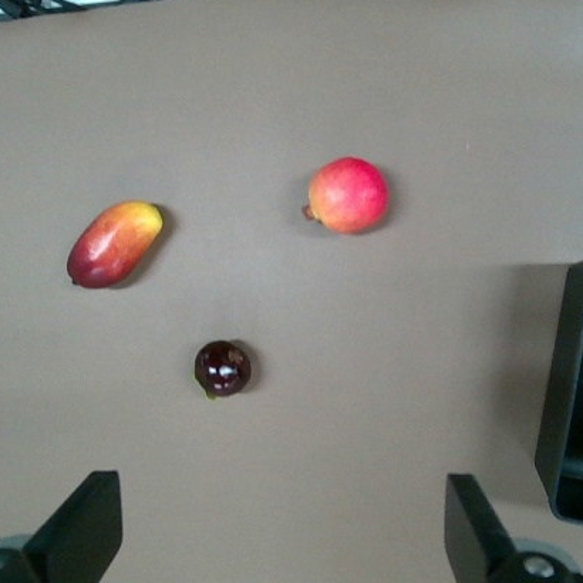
[INFO] alignment offset from the gripper axis to the pinkish-red round fruit at (x=349, y=194): 4 cm to the right, then 12 cm up
[INFO] the dark purple round fruit at (x=221, y=367) offset left or right of the gripper: 9 cm to the left
[INFO] lateral move to align with the box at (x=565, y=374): 24 cm to the right
